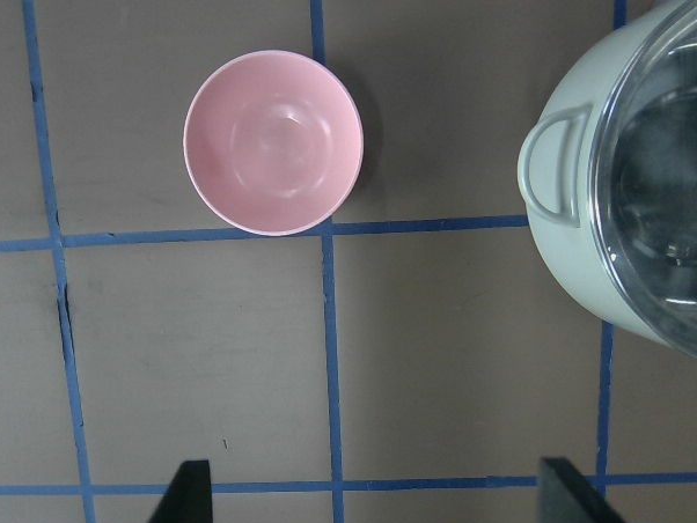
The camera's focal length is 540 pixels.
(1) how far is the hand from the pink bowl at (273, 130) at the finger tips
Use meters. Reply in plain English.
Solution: Measured at the fingertips, my distance to the pink bowl at (273, 130) is 0.338 m.
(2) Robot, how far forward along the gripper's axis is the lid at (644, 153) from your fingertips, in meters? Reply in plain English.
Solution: The fingertips would come level with the lid at (644, 153) after a forward move of 0.260 m.
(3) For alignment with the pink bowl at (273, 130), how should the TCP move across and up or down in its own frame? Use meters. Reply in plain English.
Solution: The alignment correction needed for the pink bowl at (273, 130) in gripper coordinates is 0.058 m left and 0.150 m up.
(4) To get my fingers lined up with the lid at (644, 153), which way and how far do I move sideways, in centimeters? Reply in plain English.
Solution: The horizontal offset in the image from the tool tip to the lid at (644, 153) is 22.7 cm right.
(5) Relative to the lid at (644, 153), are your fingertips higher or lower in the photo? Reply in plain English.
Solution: The fingertips are lower in the photo.
